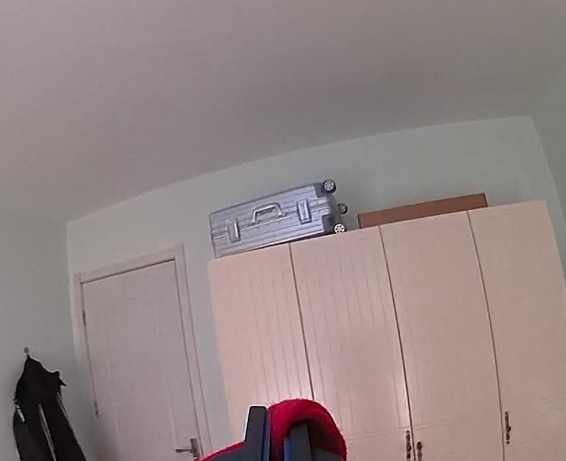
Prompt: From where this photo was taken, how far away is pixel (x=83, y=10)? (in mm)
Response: 1178 millimetres

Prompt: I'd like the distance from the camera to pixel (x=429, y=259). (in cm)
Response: 159.8 centimetres

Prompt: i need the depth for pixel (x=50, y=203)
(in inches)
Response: 95.4 inches

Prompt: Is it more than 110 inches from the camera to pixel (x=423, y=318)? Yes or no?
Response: no

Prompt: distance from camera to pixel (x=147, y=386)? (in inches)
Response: 91.6 inches

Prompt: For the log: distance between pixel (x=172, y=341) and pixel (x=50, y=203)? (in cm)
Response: 124.4 centimetres

